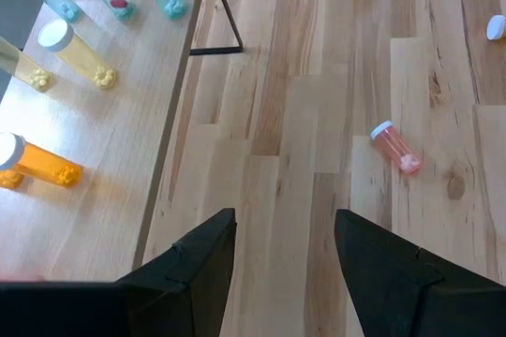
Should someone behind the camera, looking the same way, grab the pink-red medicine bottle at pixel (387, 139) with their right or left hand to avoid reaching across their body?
Right
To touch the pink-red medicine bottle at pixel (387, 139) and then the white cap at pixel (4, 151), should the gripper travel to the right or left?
Left
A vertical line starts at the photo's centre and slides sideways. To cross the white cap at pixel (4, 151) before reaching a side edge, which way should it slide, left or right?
Left
